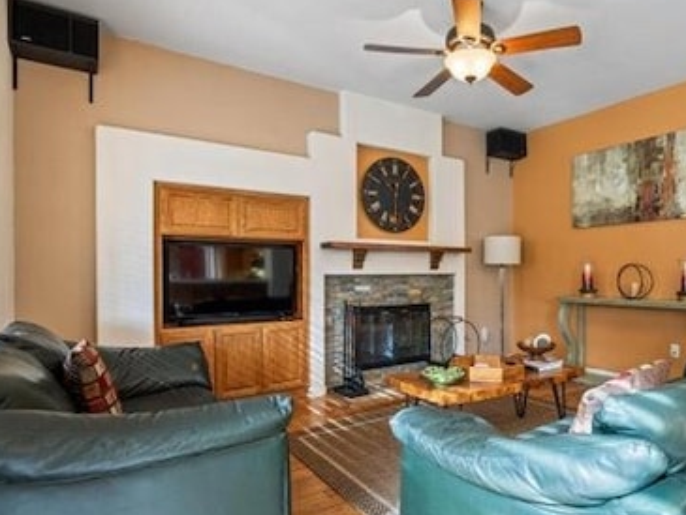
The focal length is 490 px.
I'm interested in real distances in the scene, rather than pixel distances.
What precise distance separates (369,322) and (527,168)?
2.61 m

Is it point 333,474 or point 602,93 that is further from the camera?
point 602,93

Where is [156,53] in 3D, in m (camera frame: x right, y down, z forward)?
(-1.34, -1.53, 4.06)

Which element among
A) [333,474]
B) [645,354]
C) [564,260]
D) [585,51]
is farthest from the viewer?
[564,260]

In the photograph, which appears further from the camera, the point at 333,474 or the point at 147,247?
the point at 147,247

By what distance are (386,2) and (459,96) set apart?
1718mm

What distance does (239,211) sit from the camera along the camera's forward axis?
4.26 meters

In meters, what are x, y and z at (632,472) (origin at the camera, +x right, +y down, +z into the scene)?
(0.59, 0.44, 0.90)

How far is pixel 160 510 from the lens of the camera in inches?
57.3

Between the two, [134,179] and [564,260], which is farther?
[564,260]

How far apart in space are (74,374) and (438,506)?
4.97 ft

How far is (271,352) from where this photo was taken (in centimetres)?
429

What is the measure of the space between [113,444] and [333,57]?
325cm

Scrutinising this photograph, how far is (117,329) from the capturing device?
3797 mm

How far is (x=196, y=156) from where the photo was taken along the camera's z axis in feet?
13.4

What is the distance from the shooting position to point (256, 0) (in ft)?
10.5

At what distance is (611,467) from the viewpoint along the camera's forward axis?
36.3 inches

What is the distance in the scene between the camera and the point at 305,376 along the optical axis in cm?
439

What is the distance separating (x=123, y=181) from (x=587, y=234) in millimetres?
4117

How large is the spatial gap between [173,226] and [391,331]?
7.00 feet

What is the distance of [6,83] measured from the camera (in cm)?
337

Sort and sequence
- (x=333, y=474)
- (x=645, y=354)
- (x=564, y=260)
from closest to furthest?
(x=333, y=474) < (x=645, y=354) < (x=564, y=260)

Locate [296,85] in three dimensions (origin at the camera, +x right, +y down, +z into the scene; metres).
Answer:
(-0.36, -1.50, 4.50)
